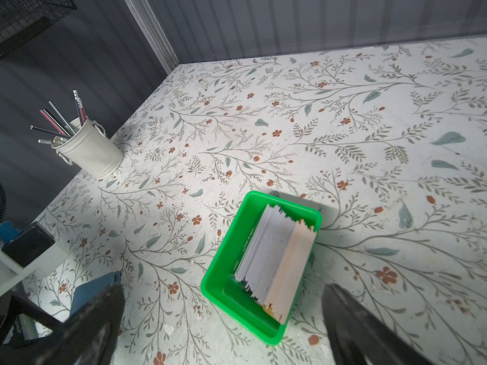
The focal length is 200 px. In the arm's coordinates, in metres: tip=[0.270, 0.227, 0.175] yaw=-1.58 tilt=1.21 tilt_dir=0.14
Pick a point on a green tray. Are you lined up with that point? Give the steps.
Green tray: pixel (223, 243)
Going straight down, the gripper lands at: (273, 330)
Offset right in the image ≈ -0.046 m
Offset up in the image ≈ 0.082 m
Image right, in the arm's axes = (cos(yaw), sin(yaw)) = (cos(-1.58), sin(-1.58)) = (-0.009, -1.000)
Image up, in the arm's axes = (-sin(yaw), cos(yaw)) = (1.000, -0.009)
Move = offset right × image right + offset up × image up = -0.046 × (-0.009, -1.000) + 0.082 × (1.000, -0.009) = (0.082, 0.045) m
Target = tip + move = (0.270, 0.227) + (0.082, 0.045) = (0.352, 0.272) m
Length of the move = √(0.082² + 0.045²) = 0.094 m
Lined up (within 0.02 m)? 0.094 ≥ 0.02, so no
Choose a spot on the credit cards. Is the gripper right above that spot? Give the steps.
Credit cards: pixel (276, 258)
Going straight down, the gripper lands at: (273, 330)
Offset right in the image ≈ 0.015 m
Offset up in the image ≈ 0.053 m
Image right, in the arm's axes = (cos(yaw), sin(yaw)) = (cos(-1.58), sin(-1.58)) = (-0.009, -1.000)
Image up, in the arm's axes = (-sin(yaw), cos(yaw)) = (1.000, -0.009)
Move = offset right × image right + offset up × image up = 0.015 × (-0.009, -1.000) + 0.053 × (1.000, -0.009) = (0.053, -0.015) m
Target = tip + move = (0.270, 0.227) + (0.053, -0.015) = (0.323, 0.212) m
Length of the move = √(0.053² + (-0.015)²) = 0.055 m
Lined up (within 0.02 m)? 0.055 ≥ 0.02, so no
